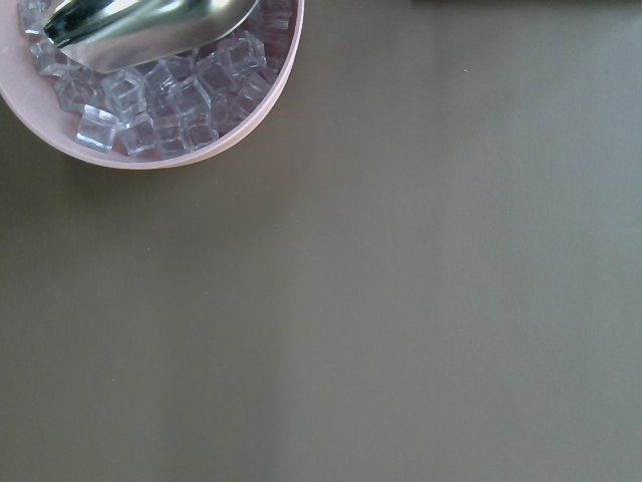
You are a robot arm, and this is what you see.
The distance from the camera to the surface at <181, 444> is 14.3 inches.
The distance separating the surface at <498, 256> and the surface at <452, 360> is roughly 3.4 inches.
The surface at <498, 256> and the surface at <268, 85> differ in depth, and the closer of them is the surface at <268, 85>.
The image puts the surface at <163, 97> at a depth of 12.3 inches.
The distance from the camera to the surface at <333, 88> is 14.4 inches.
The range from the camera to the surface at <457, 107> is 14.2 inches.
